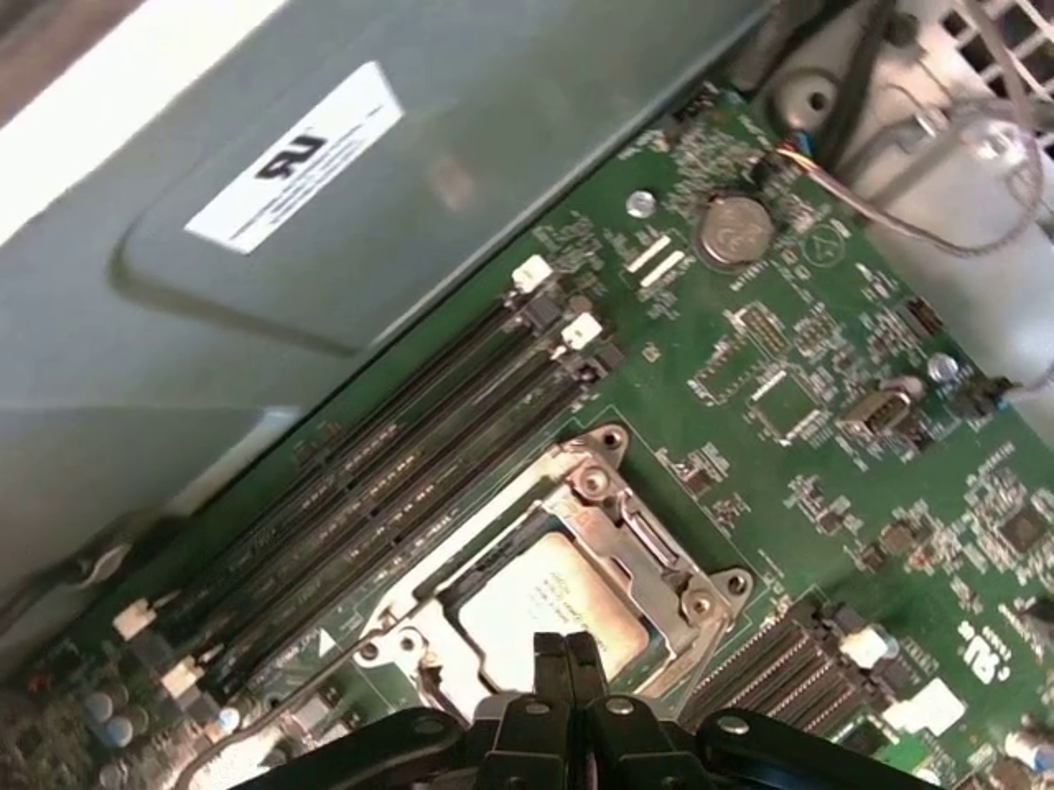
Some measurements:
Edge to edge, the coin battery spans 2.2 centimetres.
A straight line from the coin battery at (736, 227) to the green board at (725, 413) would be 5.3 centimetres long.
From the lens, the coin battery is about 18.5 centimetres away.
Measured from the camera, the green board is 19.1 centimetres away.
